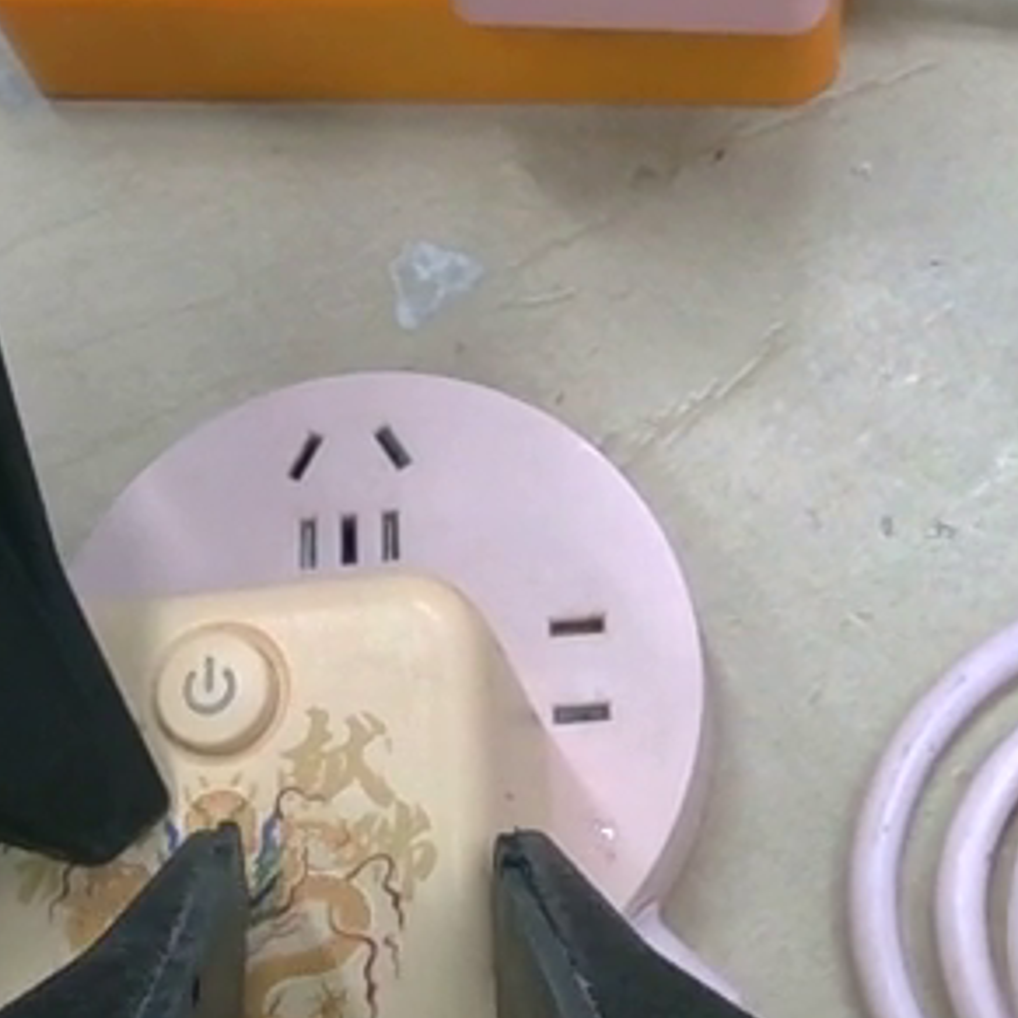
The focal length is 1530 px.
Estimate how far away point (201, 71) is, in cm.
28.8
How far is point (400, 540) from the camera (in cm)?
22.6
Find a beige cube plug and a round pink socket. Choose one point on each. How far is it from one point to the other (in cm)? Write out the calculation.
Beige cube plug: pixel (327, 704), depth ~ 15.7 cm
Round pink socket: pixel (369, 470), depth ~ 23.1 cm
Offset in the image plane ~ 3.2 cm
Depth offset = 23.1 - 15.7 = 7.4 cm
Total distance = sqrt(offset in the image plane**2 + depth offset**2) = sqrt(3.2**2 + 7.4**2) = 8.1 cm
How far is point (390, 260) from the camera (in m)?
0.276
